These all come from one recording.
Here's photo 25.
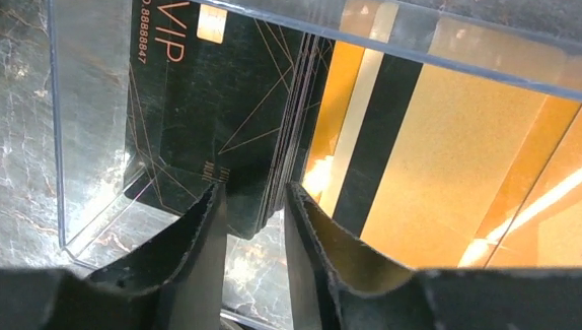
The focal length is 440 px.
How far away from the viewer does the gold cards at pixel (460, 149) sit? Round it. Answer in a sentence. It's about 14 centimeters away.
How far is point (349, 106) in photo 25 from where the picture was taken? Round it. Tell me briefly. Depth: 15 centimeters.
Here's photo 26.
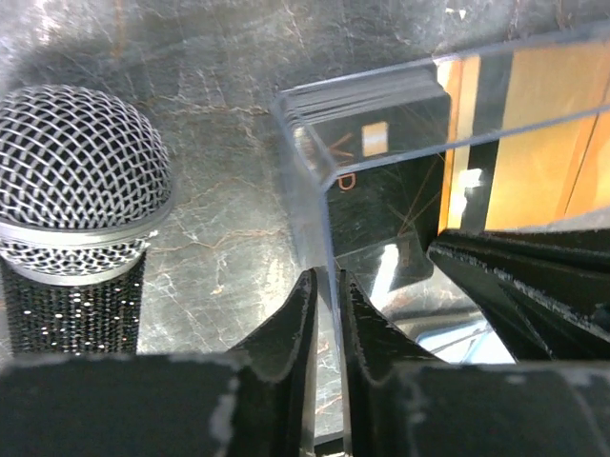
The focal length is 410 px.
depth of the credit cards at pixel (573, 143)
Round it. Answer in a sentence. The credit cards at pixel (573, 143) sit about 17 centimeters away.
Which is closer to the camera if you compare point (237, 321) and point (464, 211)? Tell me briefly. point (464, 211)
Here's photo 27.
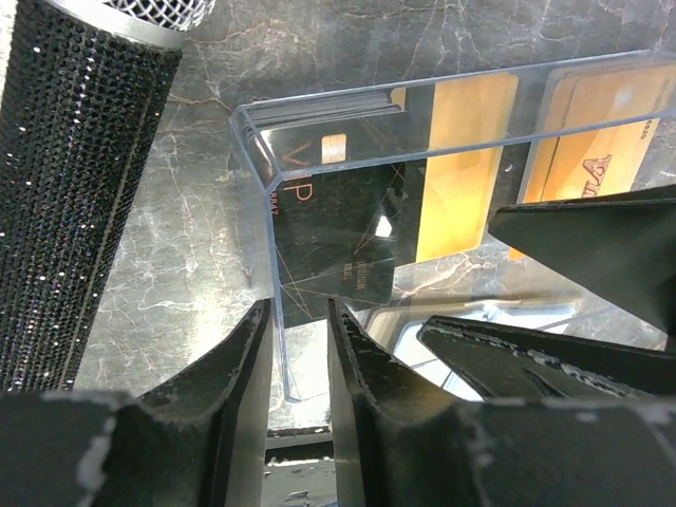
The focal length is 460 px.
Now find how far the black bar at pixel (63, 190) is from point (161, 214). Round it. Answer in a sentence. It's about 6 centimeters.
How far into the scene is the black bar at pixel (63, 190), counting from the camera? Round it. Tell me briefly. Around 12 centimeters.
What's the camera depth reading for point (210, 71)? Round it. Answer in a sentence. It's about 15 centimeters away.
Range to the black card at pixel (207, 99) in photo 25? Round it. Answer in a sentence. It's about 14 centimeters away.
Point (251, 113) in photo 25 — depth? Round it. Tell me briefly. Approximately 14 centimeters.
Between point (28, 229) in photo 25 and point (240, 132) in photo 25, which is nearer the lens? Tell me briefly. Looks like point (240, 132) in photo 25.
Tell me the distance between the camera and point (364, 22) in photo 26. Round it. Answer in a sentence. It's about 14 centimeters away.
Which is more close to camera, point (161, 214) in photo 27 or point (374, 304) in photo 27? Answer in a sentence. Point (161, 214) in photo 27 is closer to the camera.
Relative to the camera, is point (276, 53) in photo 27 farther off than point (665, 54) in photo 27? no
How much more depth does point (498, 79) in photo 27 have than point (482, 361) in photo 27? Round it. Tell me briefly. Around 5 centimeters, I think.
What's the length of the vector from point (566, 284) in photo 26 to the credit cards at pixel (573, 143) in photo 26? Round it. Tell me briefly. Estimated: 9 centimeters.
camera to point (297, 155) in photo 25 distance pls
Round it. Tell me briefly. About 15 centimeters.
